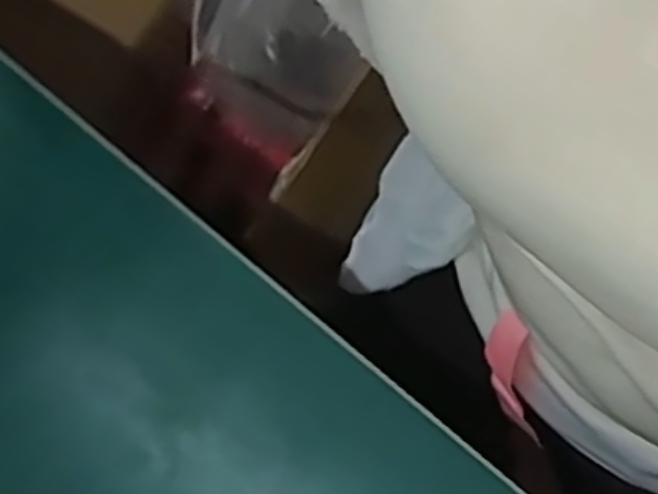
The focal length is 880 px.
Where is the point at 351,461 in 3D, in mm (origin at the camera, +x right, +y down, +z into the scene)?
(10, 93, 379)

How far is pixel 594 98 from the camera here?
9.14 inches

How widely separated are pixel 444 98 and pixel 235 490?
19.1 centimetres

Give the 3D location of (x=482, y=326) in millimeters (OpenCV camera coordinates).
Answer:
(85, 44, 481)

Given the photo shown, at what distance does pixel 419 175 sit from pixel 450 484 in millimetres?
220

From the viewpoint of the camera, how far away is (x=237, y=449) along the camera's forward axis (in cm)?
38.3

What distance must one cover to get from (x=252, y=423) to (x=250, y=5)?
16.95 inches

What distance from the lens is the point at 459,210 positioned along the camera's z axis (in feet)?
1.56

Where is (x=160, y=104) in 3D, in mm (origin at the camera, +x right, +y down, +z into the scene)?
(-165, -142, 987)

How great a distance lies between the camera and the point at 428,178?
52.4 centimetres

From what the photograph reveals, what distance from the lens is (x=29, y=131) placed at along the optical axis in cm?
59.0

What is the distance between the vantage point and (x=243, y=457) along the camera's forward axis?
1.250 ft

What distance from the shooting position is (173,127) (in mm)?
1008

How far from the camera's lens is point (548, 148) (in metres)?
0.26

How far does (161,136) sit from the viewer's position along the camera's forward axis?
100.2 centimetres
